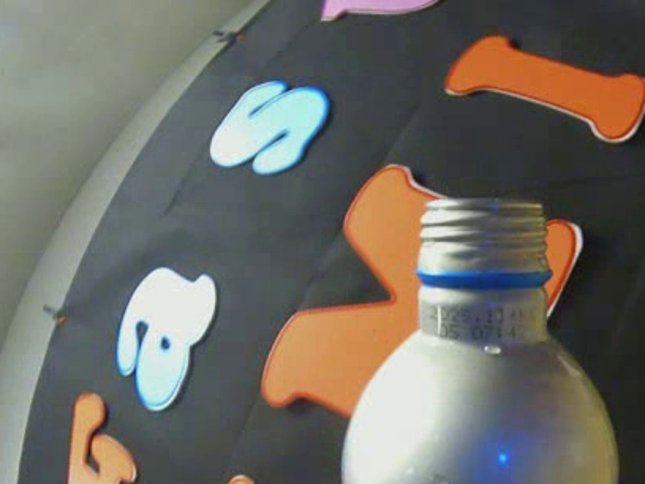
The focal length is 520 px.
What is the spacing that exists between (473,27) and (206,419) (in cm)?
75.8

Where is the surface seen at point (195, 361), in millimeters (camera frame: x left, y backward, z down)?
(191, -706, 183)

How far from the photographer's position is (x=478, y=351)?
3.38 inches

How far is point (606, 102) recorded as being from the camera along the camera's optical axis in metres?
0.557

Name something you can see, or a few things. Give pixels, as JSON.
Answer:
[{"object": "silver water bottle", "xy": [481, 462]}]

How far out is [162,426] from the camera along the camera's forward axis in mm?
690

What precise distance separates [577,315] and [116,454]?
0.740 m

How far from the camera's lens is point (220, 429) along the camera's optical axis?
62.9 cm

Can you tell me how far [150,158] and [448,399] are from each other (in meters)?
1.076

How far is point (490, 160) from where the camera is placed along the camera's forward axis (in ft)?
2.114

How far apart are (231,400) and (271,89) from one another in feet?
2.156

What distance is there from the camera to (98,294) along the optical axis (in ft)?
3.014

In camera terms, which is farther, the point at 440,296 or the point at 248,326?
the point at 248,326

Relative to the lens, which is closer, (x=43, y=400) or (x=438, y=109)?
(x=438, y=109)

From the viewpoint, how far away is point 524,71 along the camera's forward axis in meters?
0.640

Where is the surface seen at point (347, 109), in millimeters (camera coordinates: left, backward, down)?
(-27, -816, -249)

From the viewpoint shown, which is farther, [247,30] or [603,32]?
[247,30]

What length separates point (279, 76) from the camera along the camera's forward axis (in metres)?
0.962
